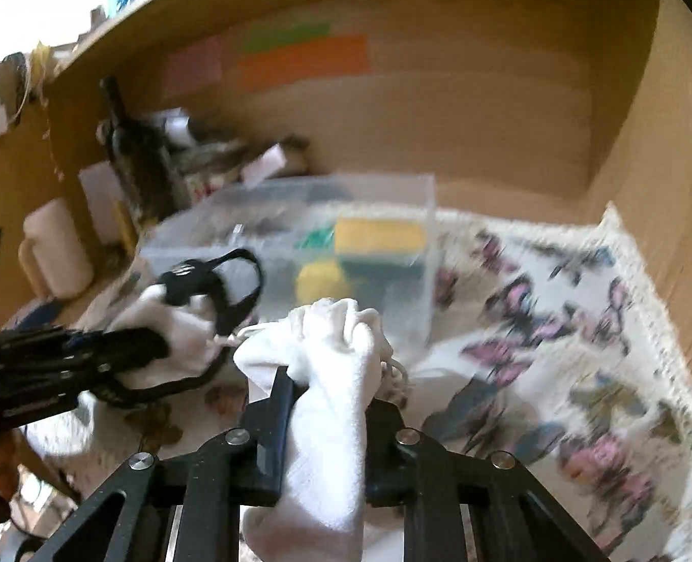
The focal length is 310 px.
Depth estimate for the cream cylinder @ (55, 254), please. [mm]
about 309 millimetres
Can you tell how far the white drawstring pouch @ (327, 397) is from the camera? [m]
about 0.084 metres
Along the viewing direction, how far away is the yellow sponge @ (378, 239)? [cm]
about 21.4 centimetres
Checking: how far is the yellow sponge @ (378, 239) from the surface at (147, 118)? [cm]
about 38.3 centimetres
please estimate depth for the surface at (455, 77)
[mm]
about 330 millimetres
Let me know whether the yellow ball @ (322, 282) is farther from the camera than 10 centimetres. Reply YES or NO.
YES
